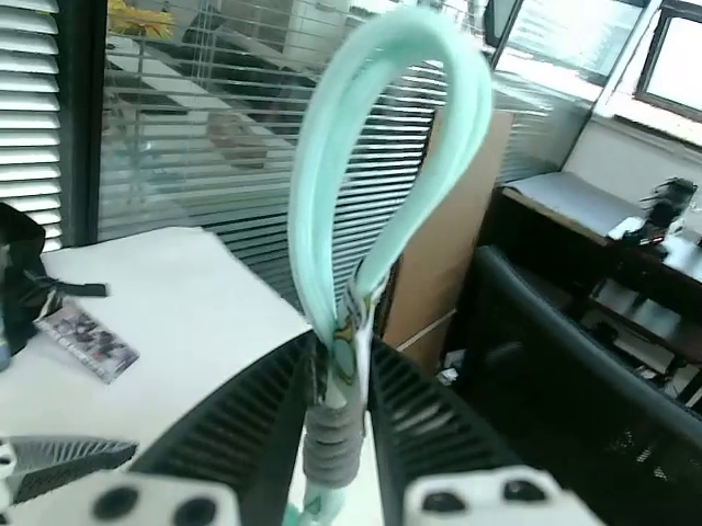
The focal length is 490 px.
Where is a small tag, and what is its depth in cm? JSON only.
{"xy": [79, 333], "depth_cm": 52.5}
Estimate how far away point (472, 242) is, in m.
1.395
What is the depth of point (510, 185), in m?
1.460
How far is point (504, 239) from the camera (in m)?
1.535
